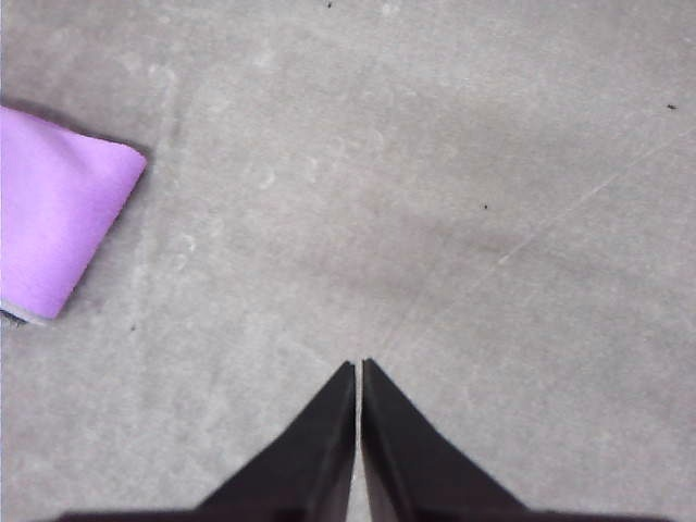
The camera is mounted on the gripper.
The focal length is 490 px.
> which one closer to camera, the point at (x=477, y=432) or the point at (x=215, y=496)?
the point at (x=215, y=496)
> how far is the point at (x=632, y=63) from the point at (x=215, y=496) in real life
approximately 34.3 cm
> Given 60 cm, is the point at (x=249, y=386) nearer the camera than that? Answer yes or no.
yes
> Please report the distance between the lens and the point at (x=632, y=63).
approximately 30.8 cm
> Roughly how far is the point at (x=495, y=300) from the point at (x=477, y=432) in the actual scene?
approximately 7.2 cm
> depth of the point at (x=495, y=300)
approximately 27.9 cm
